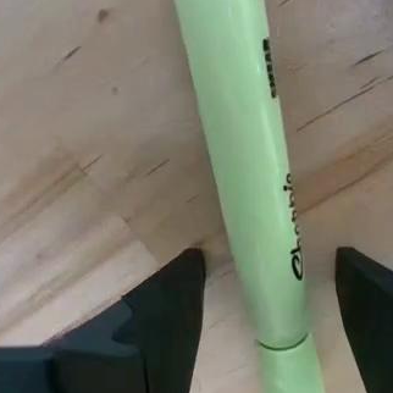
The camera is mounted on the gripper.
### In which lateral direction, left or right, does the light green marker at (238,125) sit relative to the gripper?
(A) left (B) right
(A) left

